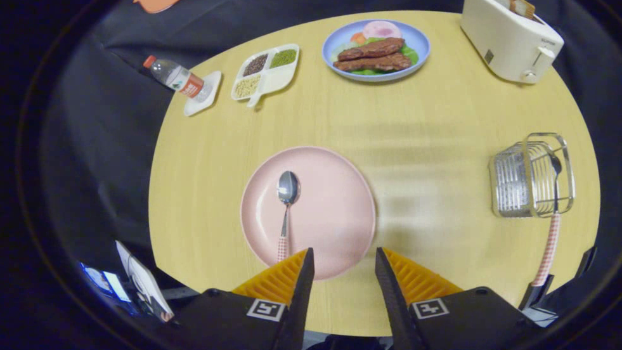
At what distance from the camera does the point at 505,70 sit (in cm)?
17.3

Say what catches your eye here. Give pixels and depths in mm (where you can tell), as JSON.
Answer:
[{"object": "pink plate", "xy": [330, 212], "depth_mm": 279}, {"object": "wire cutlery holder", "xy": [531, 176]}, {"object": "fork", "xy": [550, 249]}, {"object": "bench", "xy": [433, 122], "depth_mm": 251}]

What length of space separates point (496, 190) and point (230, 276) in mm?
485

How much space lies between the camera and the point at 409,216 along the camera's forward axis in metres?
0.247

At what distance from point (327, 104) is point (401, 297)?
31.8cm

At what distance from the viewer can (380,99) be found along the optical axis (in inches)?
11.32

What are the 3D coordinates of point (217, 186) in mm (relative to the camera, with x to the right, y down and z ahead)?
(-188, 28, 380)

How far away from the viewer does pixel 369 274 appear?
250 millimetres

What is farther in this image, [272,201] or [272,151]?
[272,151]

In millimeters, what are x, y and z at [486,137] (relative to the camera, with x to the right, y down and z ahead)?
(256, -62, 214)

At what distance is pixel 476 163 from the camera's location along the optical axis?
21.8 centimetres

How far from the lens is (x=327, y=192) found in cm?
28.5

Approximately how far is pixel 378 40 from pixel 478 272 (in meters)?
0.489

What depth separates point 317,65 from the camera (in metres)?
0.345

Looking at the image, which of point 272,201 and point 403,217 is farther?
point 272,201

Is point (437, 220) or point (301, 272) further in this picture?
point (437, 220)

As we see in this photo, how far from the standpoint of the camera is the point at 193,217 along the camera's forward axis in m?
0.401

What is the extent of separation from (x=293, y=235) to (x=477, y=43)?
20.47 inches
